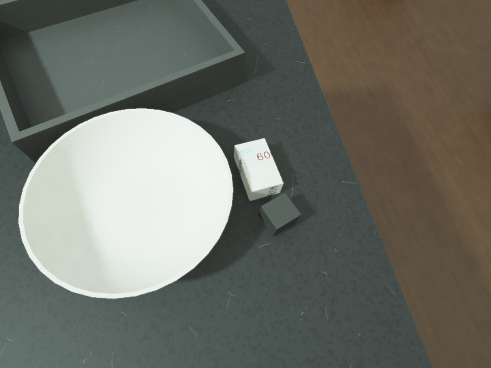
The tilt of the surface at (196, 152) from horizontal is 49°.
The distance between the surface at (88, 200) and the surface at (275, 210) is 18 cm.
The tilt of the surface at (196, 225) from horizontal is 37°.
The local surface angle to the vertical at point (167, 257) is 53°.
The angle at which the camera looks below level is 64°.
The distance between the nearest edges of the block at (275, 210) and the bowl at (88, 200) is 3 cm.
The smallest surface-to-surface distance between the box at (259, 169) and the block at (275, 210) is 1 cm.
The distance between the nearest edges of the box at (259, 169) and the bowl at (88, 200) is 2 cm.
